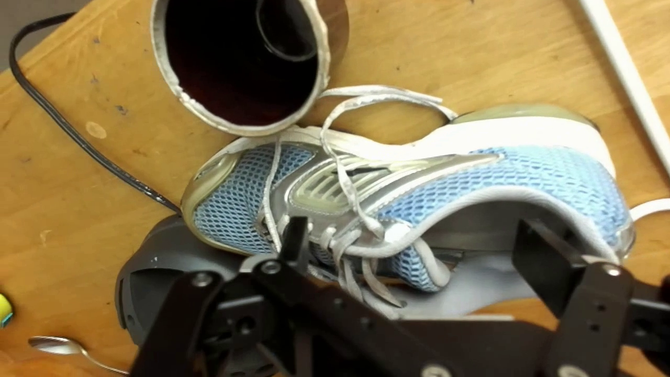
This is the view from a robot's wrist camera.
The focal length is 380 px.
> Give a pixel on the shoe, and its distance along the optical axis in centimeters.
(419, 184), 18 centimetres
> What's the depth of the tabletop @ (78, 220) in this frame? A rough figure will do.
About 37 centimetres.
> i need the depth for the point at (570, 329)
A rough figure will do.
Close to 8 centimetres.
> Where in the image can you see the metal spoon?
(55, 345)
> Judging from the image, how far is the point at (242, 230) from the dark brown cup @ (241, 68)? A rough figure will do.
It's about 10 centimetres.
